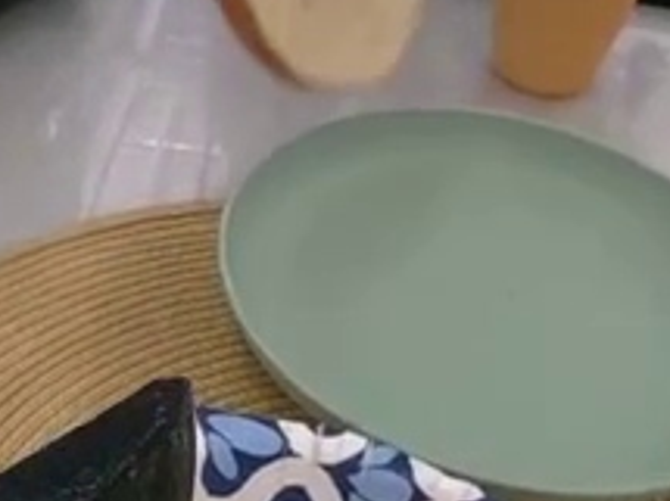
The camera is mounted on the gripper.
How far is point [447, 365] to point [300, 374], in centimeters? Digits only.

5.3

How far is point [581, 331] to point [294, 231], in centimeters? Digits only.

11.0

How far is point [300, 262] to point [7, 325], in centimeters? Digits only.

10.2

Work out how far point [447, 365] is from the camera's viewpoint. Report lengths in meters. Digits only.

0.338

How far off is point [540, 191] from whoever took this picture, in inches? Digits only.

16.2

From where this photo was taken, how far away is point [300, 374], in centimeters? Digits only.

31.5

